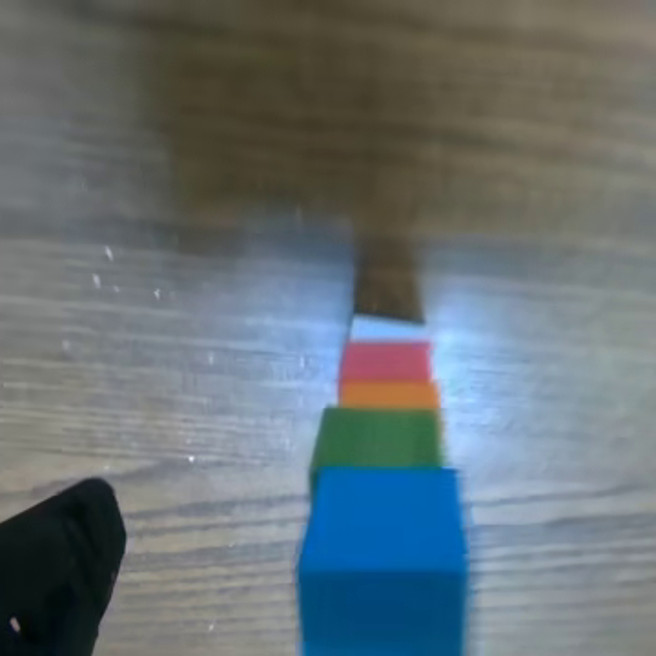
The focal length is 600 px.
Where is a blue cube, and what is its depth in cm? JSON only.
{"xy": [385, 553], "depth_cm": 9.5}
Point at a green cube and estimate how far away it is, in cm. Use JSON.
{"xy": [369, 438], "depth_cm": 12.5}
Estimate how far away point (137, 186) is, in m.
0.190
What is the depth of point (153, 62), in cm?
17.9
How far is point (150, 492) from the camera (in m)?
0.228
